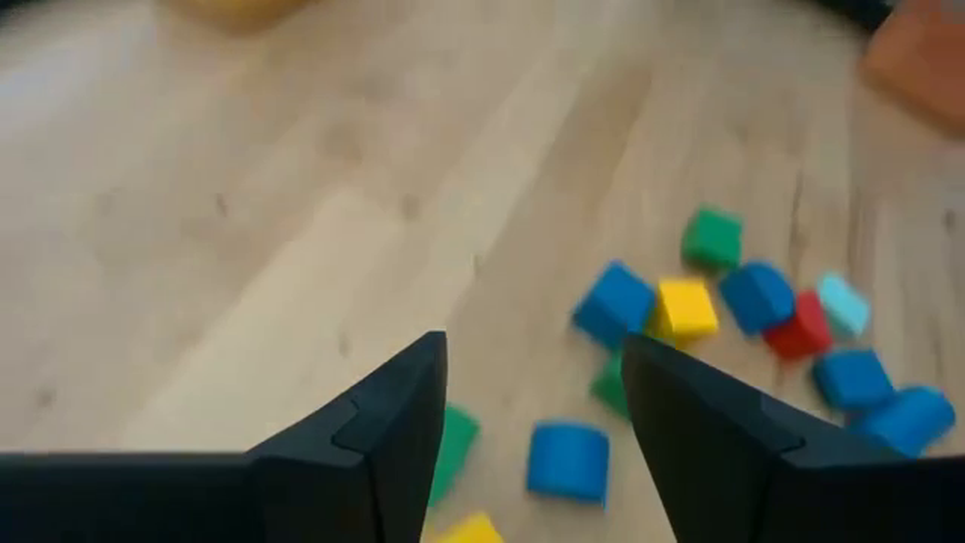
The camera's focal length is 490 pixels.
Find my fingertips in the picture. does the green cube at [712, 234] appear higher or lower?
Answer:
higher
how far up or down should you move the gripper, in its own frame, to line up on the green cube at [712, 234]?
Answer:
down 0.023m
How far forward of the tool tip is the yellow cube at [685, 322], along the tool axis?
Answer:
0.134m
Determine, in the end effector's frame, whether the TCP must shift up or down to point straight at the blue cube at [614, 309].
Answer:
down
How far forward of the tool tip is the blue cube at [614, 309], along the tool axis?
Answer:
0.130m
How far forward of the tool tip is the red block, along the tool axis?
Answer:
0.156m
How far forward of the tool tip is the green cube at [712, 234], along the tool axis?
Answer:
0.197m
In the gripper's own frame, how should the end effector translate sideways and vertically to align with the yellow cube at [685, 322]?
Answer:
right 0.093m / down 0.053m
